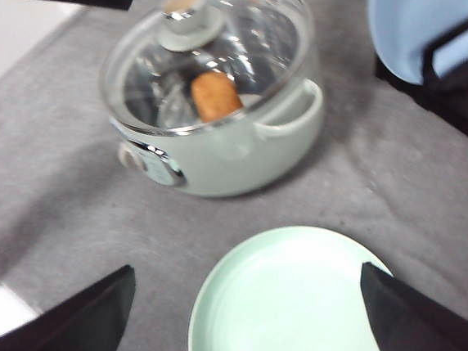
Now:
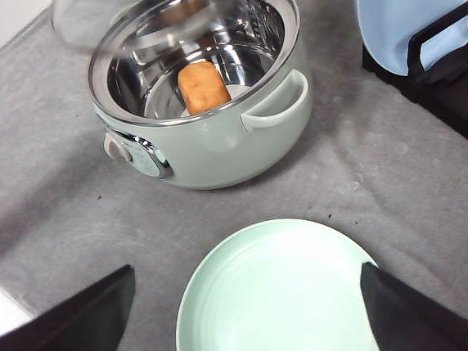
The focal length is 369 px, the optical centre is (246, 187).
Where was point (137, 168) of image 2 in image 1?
[151, 176]
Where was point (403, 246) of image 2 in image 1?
[418, 254]
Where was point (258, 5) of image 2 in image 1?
[273, 16]
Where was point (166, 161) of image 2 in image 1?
[179, 170]
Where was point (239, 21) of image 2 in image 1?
[253, 32]
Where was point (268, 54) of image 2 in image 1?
[282, 64]
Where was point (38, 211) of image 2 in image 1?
[53, 219]
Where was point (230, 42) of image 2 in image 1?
[244, 52]
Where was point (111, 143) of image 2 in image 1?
[125, 152]
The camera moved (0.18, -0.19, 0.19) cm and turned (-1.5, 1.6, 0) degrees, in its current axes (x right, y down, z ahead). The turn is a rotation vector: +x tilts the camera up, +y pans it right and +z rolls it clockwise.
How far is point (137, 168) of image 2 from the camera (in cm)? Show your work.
In image 1: (151, 176)
Lens distortion: small
Corrected for the turn = (151, 176) rotated by (1.5, -1.6, 0) degrees = (140, 166)
Parallax in x = 140 − 137 = 3 px, too small to triangulate
Depth ≈ 41.8 cm
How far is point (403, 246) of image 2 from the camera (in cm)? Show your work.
In image 1: (418, 254)
Lens distortion: small
Corrected for the turn = (418, 254) rotated by (1.5, -1.6, 0) degrees = (405, 243)
Parallax in y = 243 − 246 = -3 px, too small to triangulate
Depth ≈ 36.6 cm
